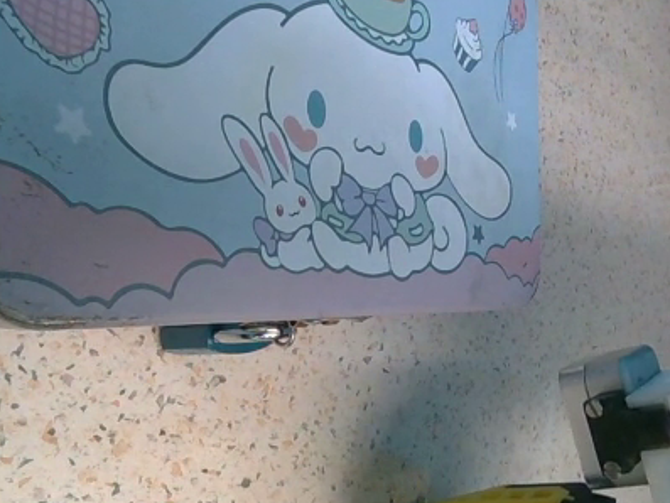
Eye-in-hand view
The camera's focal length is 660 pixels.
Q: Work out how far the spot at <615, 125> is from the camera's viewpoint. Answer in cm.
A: About 45.8 cm from the camera.
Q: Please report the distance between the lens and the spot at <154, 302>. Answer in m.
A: Looks like 0.117 m.
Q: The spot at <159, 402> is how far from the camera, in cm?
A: I'd say 19.8 cm.
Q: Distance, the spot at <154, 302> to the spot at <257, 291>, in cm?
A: 2.3 cm or so.
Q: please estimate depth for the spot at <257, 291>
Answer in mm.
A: Maybe 134 mm.
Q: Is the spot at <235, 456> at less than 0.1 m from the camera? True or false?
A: False
